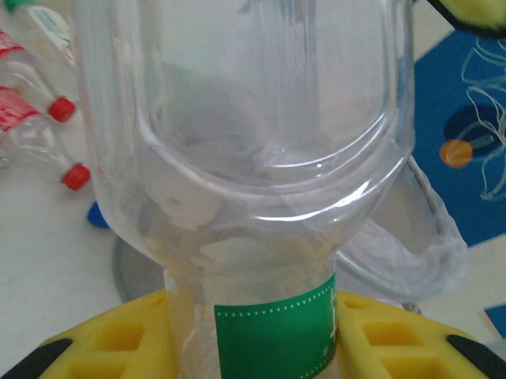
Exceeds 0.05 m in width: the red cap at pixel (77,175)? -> No.
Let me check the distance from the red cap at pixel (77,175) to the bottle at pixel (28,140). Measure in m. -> 0.059
